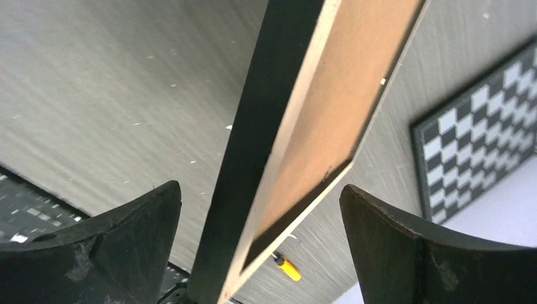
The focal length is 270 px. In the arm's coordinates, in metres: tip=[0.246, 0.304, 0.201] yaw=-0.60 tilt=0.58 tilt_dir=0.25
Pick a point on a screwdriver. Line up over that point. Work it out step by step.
Screwdriver: at (285, 266)
Where the gripper would land: (194, 104)
Error right in the image ≈ 0.127 m
Error up in the image ≈ -0.304 m
Image right, in the arm's axes = (cos(yaw), sin(yaw)) = (cos(-0.60), sin(-0.60)) = (0.825, -0.565)
Image up, in the arm's axes = (-sin(yaw), cos(yaw)) = (0.565, 0.825)
Move = error right * image right + error up * image up = 0.127 * (0.825, -0.565) + (-0.304) * (0.565, 0.825) = (-0.067, -0.323) m
Target = tip + move = (0.246, 0.304) + (-0.067, -0.323) = (0.179, -0.019) m
Length of the move = sqrt((-0.067)^2 + (-0.323)^2) = 0.330 m
Lined up before moving (within 0.02 m)? 0.330 >= 0.02, so no
